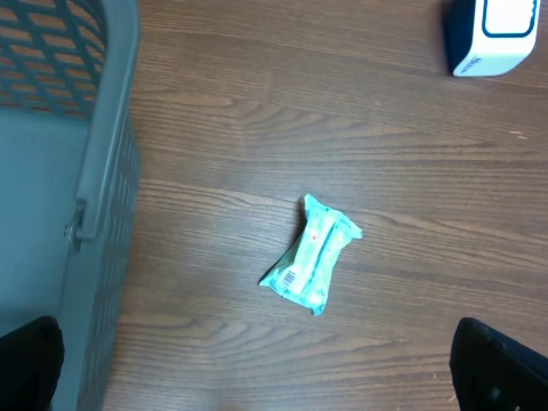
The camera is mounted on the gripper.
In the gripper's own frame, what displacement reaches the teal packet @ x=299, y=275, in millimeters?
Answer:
56 mm to the right / 196 mm down / 290 mm forward
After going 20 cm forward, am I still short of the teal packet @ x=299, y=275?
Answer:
yep
